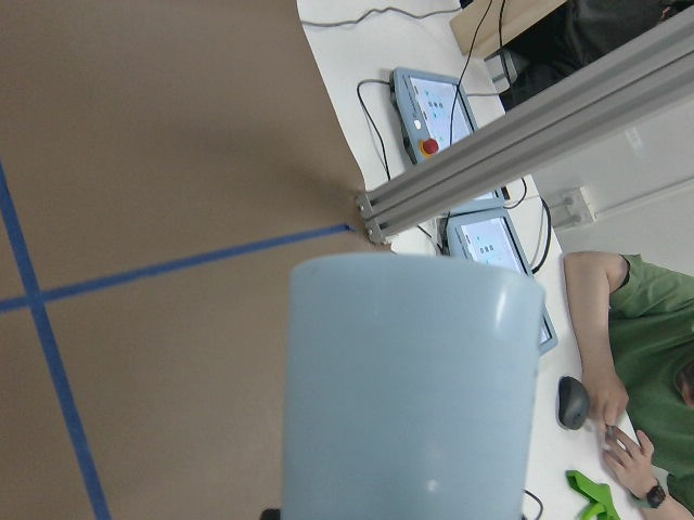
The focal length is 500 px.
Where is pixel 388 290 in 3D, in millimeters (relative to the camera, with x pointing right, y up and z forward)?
(9, -7, 105)

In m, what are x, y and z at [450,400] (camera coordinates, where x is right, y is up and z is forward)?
(0.021, -0.030, 0.104)

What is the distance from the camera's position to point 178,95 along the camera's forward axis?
20.74 inches

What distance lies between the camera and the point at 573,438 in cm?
99.2

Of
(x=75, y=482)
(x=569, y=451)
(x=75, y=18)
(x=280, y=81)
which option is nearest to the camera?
(x=75, y=482)

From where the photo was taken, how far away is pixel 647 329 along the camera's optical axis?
3.757 feet

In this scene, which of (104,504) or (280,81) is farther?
(280,81)

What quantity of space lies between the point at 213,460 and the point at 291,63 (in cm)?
48.3

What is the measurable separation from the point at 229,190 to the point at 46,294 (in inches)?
8.01

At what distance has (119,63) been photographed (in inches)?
19.49

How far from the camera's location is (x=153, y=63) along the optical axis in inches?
20.45

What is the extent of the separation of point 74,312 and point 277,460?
22.6 centimetres

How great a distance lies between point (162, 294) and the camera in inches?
17.87

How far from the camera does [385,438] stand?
0.341 feet

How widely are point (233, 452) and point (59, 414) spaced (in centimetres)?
14.9

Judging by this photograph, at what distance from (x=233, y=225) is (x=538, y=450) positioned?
715 millimetres

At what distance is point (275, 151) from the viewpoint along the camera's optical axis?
58.8cm

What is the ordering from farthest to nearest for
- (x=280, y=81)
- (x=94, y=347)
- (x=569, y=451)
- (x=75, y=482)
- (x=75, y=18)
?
(x=569, y=451)
(x=280, y=81)
(x=75, y=18)
(x=94, y=347)
(x=75, y=482)

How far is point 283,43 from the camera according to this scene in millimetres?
654

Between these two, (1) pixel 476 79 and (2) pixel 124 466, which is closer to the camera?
(2) pixel 124 466

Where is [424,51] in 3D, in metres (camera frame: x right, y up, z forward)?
(0.164, 0.445, 1.076)

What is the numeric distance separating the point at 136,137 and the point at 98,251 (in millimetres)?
124

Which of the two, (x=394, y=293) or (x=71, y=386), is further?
(x=71, y=386)
